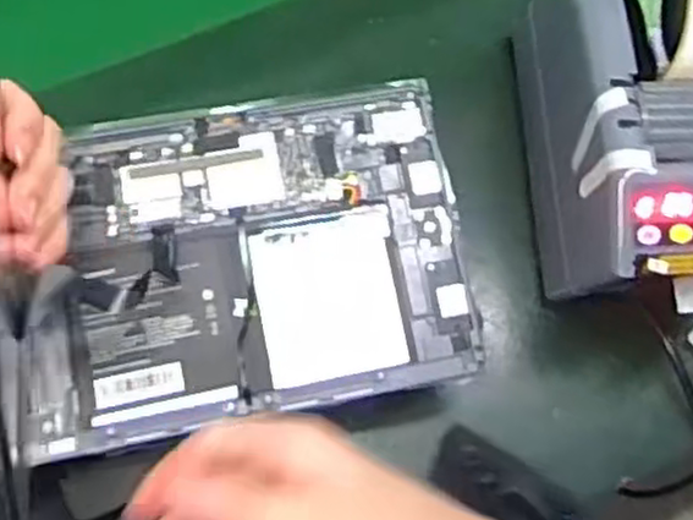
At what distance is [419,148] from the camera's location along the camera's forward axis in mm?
491

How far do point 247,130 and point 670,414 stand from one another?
31.2 centimetres

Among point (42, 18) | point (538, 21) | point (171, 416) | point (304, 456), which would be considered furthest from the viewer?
point (42, 18)

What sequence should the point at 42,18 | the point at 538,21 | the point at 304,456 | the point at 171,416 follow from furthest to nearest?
the point at 42,18 → the point at 538,21 → the point at 171,416 → the point at 304,456

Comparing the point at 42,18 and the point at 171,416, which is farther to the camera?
the point at 42,18

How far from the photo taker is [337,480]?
356mm

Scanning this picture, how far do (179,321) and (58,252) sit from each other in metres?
0.085

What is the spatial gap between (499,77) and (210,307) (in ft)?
0.872

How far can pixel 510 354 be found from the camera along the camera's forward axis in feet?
1.820

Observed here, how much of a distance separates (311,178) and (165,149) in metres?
0.081

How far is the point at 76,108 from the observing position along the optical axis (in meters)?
0.574

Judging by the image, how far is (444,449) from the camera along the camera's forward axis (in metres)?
0.435

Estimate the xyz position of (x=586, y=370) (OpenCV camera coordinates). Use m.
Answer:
(0.151, 0.069, 0.543)

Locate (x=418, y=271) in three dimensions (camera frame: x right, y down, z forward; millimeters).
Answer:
(40, 6, 477)

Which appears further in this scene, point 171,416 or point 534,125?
point 534,125

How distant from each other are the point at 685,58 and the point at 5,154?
1.115 feet

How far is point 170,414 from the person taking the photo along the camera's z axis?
45.0 cm

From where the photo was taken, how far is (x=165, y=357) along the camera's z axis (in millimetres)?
456

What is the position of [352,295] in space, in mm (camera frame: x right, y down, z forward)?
(4, 24, 583)

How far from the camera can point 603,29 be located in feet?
1.525

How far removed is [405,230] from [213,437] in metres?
0.166

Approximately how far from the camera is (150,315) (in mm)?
458

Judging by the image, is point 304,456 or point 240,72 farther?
point 240,72
